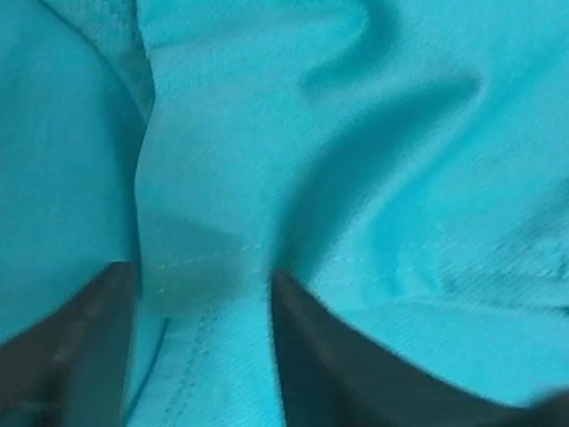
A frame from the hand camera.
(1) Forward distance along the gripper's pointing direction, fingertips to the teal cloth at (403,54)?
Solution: 0.034 m
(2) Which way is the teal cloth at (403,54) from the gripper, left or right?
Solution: Right
